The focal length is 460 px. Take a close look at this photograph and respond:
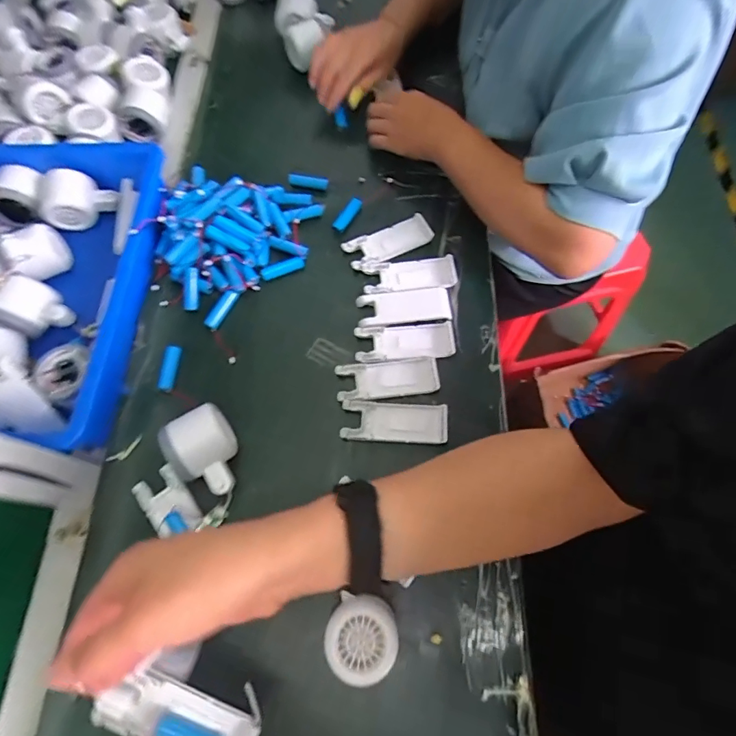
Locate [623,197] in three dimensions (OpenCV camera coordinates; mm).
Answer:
(235, -157, 420)

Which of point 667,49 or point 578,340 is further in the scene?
point 578,340

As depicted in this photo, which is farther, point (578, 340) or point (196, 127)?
point (578, 340)

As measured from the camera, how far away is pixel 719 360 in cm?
29.0

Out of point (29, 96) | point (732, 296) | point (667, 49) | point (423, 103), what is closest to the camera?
point (667, 49)

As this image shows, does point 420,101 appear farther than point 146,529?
Yes

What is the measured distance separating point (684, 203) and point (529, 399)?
39.02 inches

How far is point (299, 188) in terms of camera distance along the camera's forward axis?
590mm

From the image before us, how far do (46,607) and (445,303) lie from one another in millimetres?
481

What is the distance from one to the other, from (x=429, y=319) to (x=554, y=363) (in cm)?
77.3

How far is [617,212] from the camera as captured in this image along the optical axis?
42.8 cm

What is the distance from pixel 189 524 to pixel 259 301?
0.823 feet

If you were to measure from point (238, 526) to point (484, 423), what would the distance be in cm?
27.5

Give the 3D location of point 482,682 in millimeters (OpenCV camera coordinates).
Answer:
(96, 262, 399)

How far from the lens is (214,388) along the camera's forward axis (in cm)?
50.6

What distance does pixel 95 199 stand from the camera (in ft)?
1.87

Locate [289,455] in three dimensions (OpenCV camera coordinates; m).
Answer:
(-0.081, 0.089, 0.478)

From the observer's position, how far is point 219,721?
1.108 feet

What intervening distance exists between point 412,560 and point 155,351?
0.36m

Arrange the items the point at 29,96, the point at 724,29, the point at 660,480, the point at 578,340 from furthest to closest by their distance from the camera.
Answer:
the point at 578,340, the point at 29,96, the point at 724,29, the point at 660,480

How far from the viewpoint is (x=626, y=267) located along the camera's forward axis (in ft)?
2.88

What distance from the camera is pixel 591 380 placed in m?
1.29

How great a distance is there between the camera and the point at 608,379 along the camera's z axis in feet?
4.15
